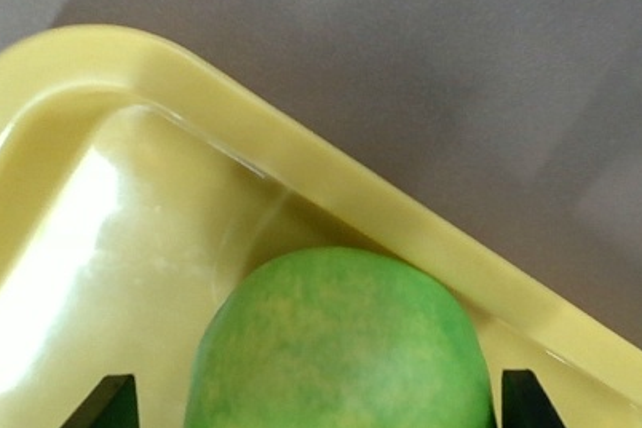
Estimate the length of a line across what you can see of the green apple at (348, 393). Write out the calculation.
True size ≈ 6.9 cm
Endpoints: (189, 393), (491, 393)
Apparent size = 491 - 189 = 302 px
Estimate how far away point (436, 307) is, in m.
0.15
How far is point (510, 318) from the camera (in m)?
0.17
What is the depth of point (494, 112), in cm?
17.9
